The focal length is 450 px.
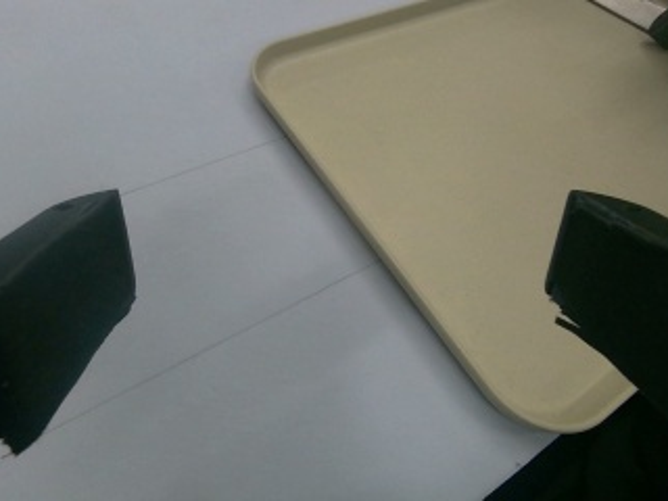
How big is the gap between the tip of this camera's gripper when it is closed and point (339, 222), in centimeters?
12.6

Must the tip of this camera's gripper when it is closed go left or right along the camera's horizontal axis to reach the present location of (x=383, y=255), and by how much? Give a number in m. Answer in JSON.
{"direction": "right", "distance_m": 0.025}

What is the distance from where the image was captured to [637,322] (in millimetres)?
77

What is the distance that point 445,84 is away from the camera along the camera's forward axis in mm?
300

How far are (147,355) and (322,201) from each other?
4.47 inches

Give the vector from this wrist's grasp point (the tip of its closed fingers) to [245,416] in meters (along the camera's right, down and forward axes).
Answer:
(-0.034, 0.070, 0.070)

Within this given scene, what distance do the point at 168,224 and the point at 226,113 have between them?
8.0 centimetres

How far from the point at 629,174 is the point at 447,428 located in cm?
20.3

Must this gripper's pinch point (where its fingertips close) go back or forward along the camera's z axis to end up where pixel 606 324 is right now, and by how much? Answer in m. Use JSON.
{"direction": "back", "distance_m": 0.024}

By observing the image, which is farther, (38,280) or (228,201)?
(228,201)

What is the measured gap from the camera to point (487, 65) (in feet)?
1.043

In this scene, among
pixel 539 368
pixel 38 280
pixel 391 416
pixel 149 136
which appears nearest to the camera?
pixel 38 280

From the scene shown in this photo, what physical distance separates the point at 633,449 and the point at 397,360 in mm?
105

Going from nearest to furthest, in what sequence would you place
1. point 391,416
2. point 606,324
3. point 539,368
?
point 606,324 → point 391,416 → point 539,368

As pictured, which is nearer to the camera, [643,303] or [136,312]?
[643,303]

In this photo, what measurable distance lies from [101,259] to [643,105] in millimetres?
370

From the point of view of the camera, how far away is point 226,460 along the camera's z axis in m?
0.169

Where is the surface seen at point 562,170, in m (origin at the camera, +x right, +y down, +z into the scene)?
(0.136, -0.048, 0.278)

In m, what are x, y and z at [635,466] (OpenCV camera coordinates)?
(0.125, 0.090, 0.195)

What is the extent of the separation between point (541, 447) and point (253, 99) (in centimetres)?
23.0

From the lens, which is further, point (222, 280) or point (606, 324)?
point (222, 280)

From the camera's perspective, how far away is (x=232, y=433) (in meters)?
0.174

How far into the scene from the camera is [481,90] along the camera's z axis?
0.994 feet

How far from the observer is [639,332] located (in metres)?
0.077

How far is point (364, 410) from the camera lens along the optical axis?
0.188 meters

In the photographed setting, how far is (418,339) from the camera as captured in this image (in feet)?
0.685

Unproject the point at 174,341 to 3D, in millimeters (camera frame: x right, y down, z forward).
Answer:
(-68, 38, 187)
